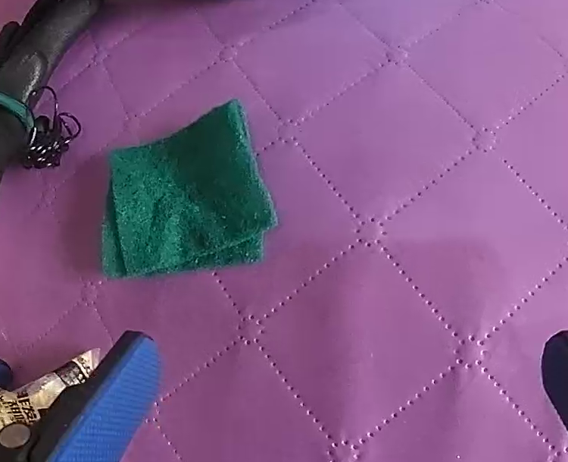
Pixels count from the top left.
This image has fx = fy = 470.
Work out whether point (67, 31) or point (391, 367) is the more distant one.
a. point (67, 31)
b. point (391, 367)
a
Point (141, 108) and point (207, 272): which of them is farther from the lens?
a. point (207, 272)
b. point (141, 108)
b
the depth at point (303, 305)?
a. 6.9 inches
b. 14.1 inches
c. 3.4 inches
a
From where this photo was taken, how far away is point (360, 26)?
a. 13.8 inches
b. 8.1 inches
b
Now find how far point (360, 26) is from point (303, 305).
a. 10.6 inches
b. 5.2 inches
b
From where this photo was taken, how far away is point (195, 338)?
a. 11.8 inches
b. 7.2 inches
b
